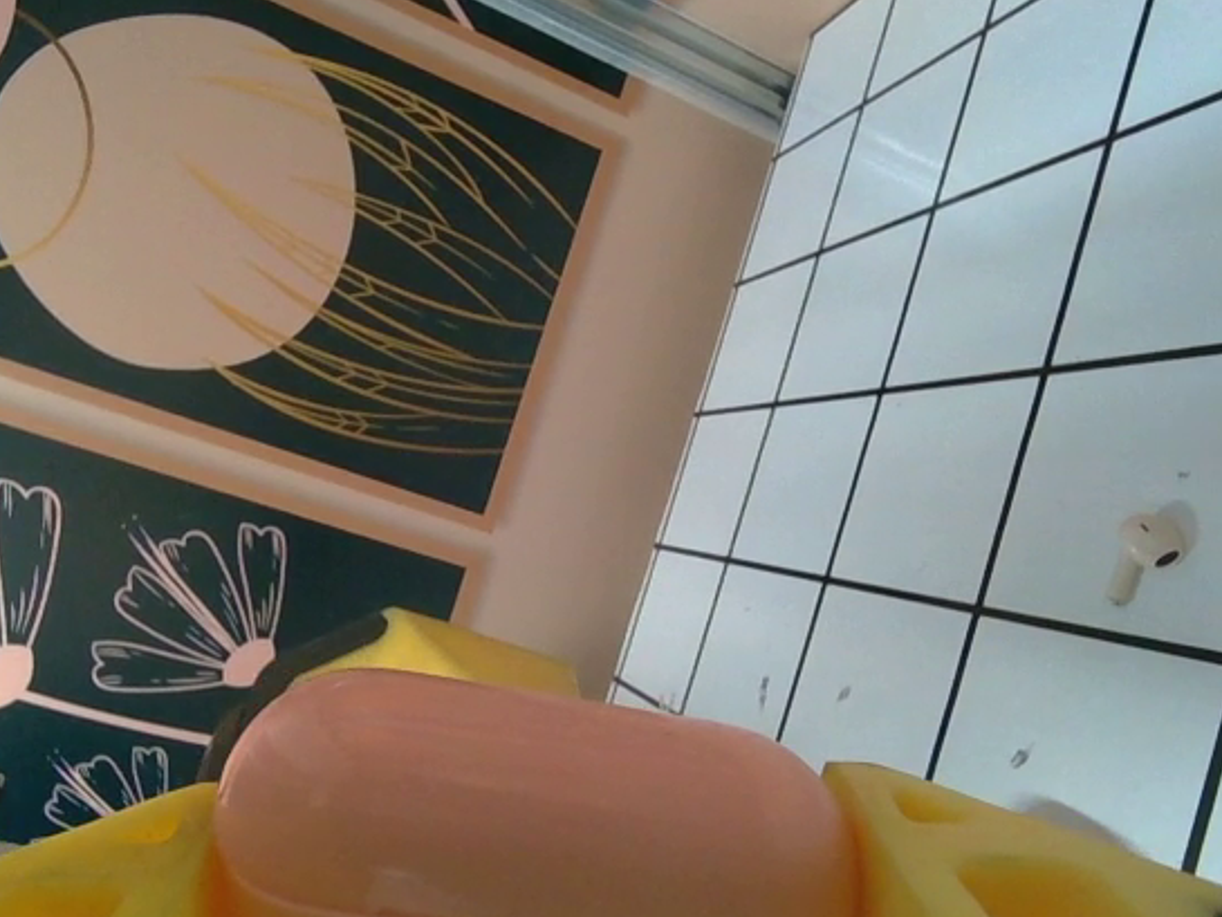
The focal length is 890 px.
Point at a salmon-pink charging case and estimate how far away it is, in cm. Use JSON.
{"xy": [532, 853], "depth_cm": 7.3}
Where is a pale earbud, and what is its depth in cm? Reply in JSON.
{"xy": [1144, 552], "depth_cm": 28.8}
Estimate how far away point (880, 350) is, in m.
0.461
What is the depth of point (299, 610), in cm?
66.2
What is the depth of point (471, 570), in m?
0.692
